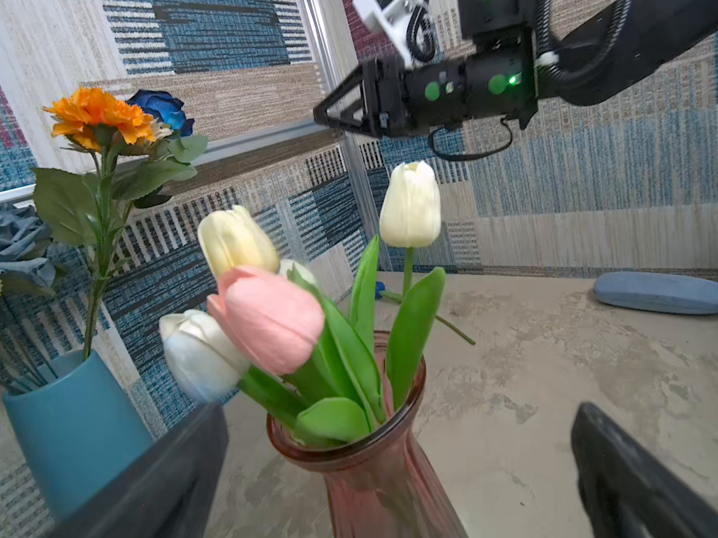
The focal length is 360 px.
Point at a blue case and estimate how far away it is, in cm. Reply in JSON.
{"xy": [642, 290], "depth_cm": 53.1}
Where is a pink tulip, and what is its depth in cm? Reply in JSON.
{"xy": [270, 315], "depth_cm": 13.9}
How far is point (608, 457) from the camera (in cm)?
8.2
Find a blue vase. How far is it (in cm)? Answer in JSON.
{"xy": [79, 429], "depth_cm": 34.2}
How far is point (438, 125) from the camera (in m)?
0.352
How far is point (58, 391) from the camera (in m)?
0.334
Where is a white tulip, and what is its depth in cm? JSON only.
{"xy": [208, 366], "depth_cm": 16.6}
